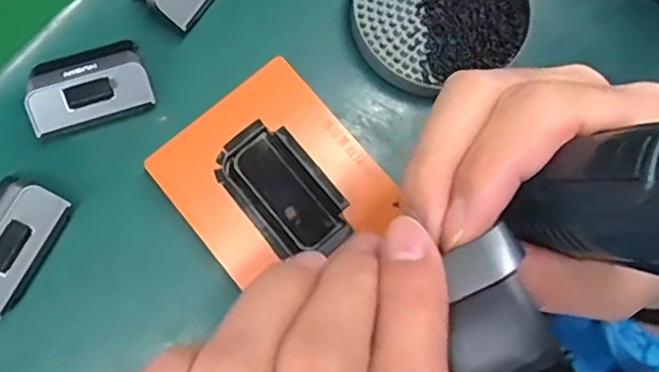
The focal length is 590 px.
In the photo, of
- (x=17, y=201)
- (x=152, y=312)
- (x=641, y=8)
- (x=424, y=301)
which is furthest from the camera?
(x=641, y=8)

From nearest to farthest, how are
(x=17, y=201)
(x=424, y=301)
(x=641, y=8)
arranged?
(x=424, y=301) → (x=17, y=201) → (x=641, y=8)

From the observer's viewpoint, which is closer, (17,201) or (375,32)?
(17,201)

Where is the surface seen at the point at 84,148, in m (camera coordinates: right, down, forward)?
(-0.156, -0.024, 0.357)

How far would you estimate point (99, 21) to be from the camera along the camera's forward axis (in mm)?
365

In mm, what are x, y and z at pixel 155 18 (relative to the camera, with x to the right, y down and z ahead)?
(-117, -112, 370)

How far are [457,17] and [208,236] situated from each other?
0.694 feet

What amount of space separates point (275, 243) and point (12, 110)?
0.606 feet

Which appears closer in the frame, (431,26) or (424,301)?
(424,301)

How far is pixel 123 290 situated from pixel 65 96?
4.89 inches

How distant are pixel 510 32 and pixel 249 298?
305mm

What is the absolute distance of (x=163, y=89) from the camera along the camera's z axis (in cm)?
36.9

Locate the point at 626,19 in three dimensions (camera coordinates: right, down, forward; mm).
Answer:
(208, -121, 432)

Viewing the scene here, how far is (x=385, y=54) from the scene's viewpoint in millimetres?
382

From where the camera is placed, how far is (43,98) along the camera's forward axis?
0.335 metres

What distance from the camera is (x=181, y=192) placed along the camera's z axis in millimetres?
347

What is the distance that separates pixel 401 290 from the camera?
0.486 ft

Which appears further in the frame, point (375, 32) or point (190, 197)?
point (375, 32)

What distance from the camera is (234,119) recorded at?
1.172 ft

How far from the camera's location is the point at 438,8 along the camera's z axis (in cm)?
38.5

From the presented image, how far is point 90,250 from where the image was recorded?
0.359m

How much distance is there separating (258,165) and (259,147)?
0.036ft

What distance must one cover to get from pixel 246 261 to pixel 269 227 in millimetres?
24
